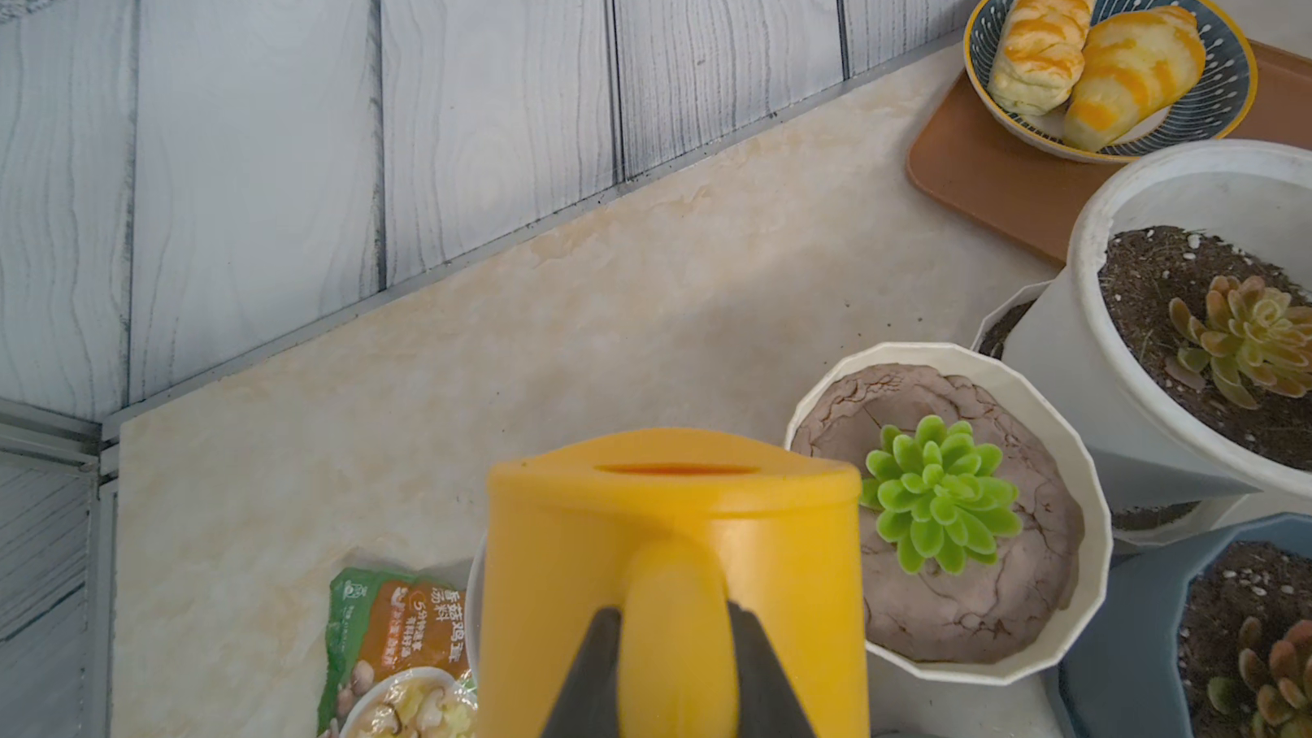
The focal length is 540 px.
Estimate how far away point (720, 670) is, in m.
0.06
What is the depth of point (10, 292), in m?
0.35
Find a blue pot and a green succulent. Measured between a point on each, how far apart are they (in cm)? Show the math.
Blue pot: pixel (1124, 700), depth: about 22.9 cm
Green succulent: pixel (940, 503), depth: about 23.4 cm
Offset in the image plane: about 10.8 cm
Depth offset = 23.4 - 22.9 = 0.5 cm
Straight-line distance = sqrt(offset in the image plane^2 + depth offset^2) = sqrt(10.8^2 + 0.5^2) = 10.8 cm
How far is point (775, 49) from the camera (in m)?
0.45
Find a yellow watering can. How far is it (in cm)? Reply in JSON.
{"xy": [675, 653], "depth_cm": 6.3}
